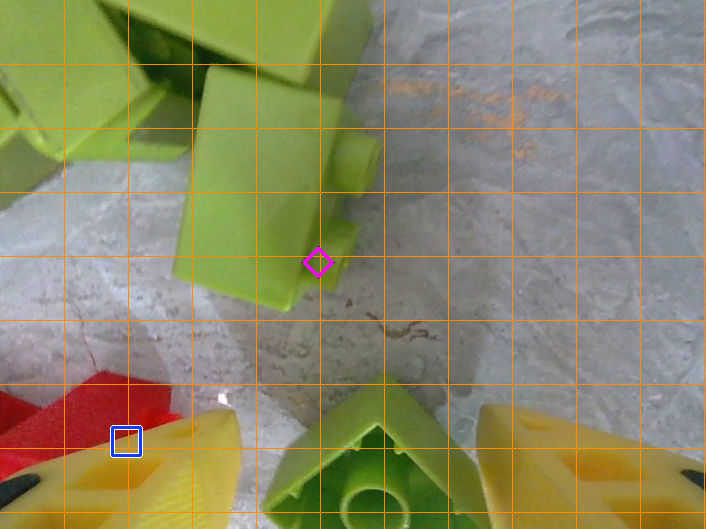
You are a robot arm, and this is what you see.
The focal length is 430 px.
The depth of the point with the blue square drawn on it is 75 mm.
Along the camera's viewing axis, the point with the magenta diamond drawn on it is 67 mm out.
